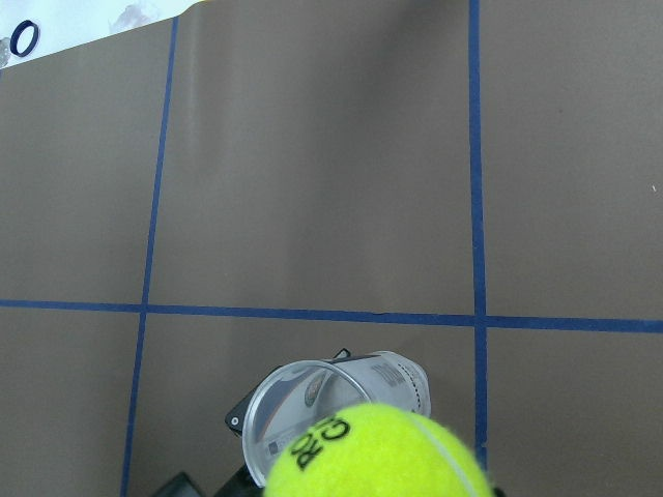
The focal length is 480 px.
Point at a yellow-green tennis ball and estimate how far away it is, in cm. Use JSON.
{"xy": [371, 449], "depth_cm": 12.4}
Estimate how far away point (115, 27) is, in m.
0.87
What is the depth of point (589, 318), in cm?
38.8
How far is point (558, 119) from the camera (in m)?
0.42
